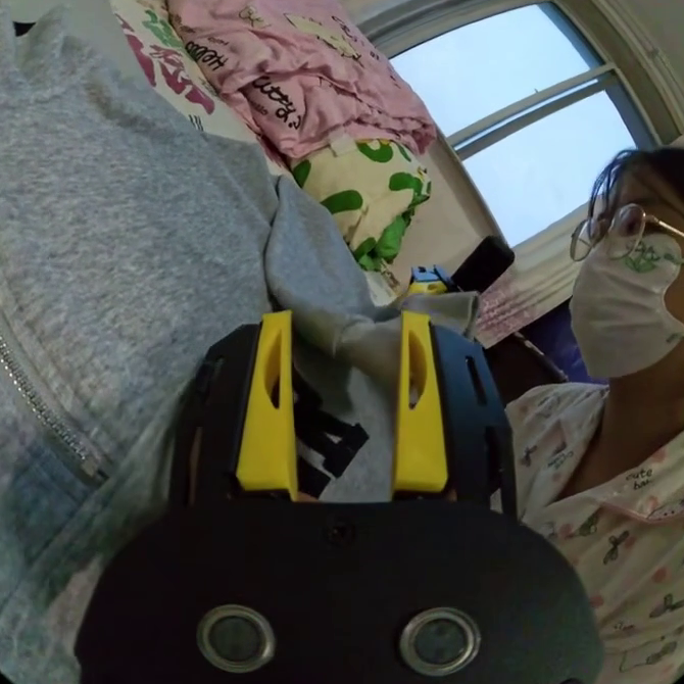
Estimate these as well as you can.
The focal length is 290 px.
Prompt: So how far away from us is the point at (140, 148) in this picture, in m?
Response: Roughly 0.21 meters from the viewpoint.

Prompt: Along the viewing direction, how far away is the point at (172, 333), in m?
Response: 0.20 meters or so.

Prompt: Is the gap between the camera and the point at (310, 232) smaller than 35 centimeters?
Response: no

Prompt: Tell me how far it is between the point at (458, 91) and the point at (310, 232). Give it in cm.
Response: Approximately 235 centimeters.

